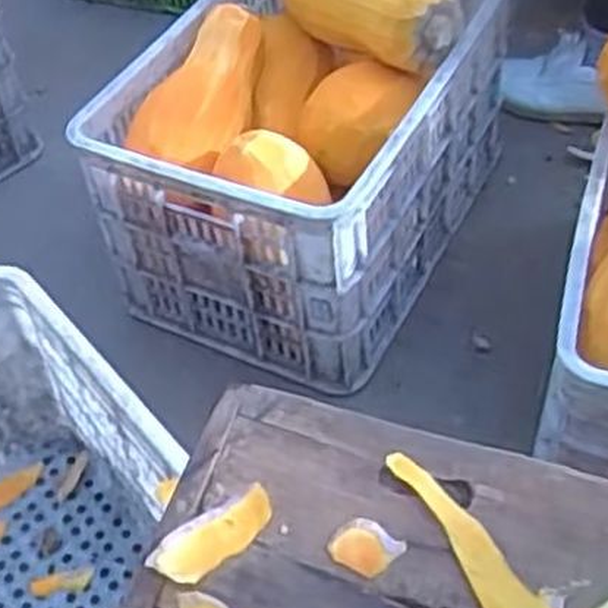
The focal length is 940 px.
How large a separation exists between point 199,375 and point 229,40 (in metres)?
0.417

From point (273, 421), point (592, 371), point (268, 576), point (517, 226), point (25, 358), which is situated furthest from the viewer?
point (517, 226)

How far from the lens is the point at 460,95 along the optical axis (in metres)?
1.091

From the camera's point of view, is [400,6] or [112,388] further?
[400,6]

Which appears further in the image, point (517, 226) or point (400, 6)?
point (517, 226)

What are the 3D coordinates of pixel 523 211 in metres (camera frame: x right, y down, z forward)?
(0.297, -0.127, 1.303)

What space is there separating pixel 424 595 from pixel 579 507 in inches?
3.96

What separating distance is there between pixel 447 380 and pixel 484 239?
0.775 ft

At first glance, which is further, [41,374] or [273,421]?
[41,374]

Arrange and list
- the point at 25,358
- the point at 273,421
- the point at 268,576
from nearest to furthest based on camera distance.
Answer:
the point at 268,576 < the point at 273,421 < the point at 25,358

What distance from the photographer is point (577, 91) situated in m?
1.326

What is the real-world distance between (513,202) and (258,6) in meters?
0.442

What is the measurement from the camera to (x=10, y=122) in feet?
4.474

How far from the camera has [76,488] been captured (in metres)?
1.013

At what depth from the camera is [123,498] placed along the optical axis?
38.98 inches

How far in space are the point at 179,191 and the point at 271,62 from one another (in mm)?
296

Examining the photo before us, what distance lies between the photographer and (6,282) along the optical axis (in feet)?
2.852

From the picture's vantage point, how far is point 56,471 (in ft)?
3.395

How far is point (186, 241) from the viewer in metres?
1.022

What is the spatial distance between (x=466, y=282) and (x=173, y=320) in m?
0.375

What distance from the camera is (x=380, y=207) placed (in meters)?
0.955

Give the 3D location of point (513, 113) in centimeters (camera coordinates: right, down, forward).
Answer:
(30.7, -28.1, 139.6)

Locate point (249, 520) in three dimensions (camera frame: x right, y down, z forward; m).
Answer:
(-0.031, 0.119, 0.530)
